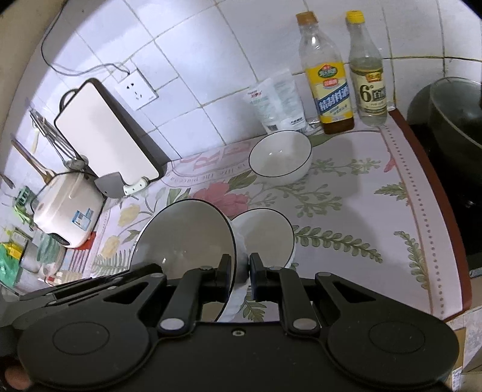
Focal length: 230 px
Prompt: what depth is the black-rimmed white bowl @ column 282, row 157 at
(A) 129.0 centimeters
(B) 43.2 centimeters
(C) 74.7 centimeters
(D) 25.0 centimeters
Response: (B)

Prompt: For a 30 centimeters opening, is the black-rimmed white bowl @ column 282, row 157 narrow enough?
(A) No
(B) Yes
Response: (B)

